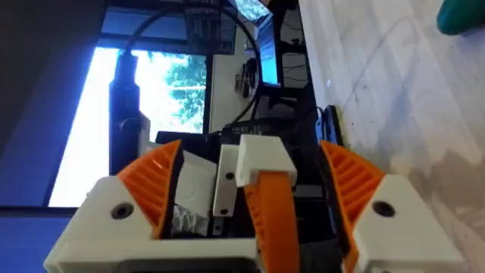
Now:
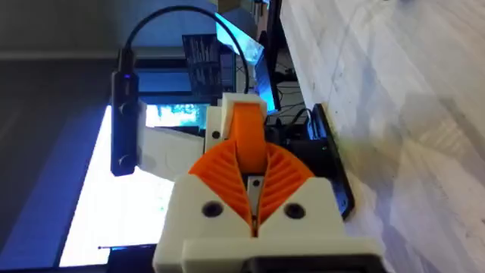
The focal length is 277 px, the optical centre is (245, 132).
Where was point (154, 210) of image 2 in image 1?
hidden
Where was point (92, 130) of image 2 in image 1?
[79, 72]
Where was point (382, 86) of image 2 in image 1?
[416, 125]
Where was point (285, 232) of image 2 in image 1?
on the gripper
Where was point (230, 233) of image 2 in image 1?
on the gripper
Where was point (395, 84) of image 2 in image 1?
[433, 130]
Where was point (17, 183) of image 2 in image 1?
[1, 123]
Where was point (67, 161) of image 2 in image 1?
[53, 104]
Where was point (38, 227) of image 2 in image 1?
[25, 168]
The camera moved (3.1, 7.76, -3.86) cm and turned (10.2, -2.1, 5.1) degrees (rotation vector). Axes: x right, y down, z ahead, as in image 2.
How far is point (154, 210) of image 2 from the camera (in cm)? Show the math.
Match in image 1: hidden, so can't triangulate
Depth ≈ 257.0 cm
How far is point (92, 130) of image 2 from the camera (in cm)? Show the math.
Match in image 1: (79, 72)
Lens distortion: small
Without the rotation = (79, 72) rotated by (-10.2, 2.1, -5.1) degrees = (93, 137)
Parallax in y = 137 − 130 = 7 px, too small to triangulate
Depth ≈ 289.1 cm
